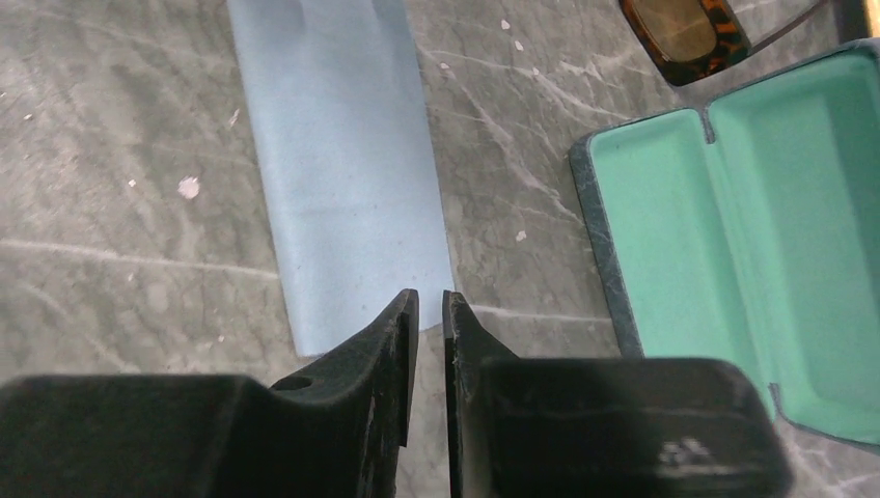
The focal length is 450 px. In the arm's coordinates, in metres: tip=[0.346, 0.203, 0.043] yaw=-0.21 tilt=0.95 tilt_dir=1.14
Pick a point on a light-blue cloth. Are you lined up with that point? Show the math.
Light-blue cloth: at (328, 64)
Spot straight below the gripper: (409, 296)
Offset right in the image ≈ -0.033 m
Offset up in the image ≈ 0.090 m
Image right, in the arm's axes = (cos(yaw), sin(yaw)) = (cos(-0.21), sin(-0.21)) = (0.978, -0.208)
Image up, in the arm's axes = (-sin(yaw), cos(yaw)) = (0.208, 0.978)
Move = offset right × image right + offset up × image up = -0.033 × (0.978, -0.208) + 0.090 × (0.208, 0.978) = (-0.014, 0.095) m
New position = tip + move = (0.346, 0.203) + (-0.014, 0.095) = (0.332, 0.298) m
Distance to move = √((-0.014)² + 0.095²) = 0.096 m
Lined up (within 0.02 m)? 0.096 ≥ 0.02, so no
